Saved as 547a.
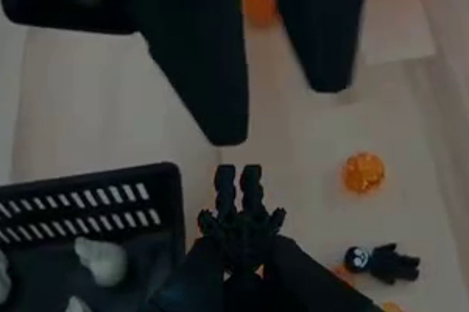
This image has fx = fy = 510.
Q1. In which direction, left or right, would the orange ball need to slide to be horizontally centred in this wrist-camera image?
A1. left

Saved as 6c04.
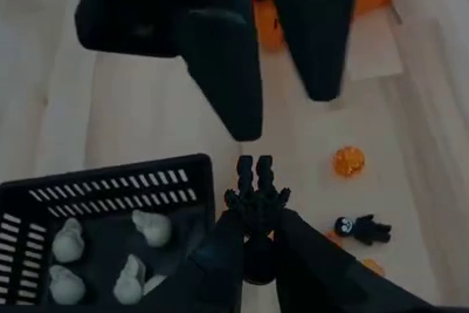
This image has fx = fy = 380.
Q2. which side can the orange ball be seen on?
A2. right

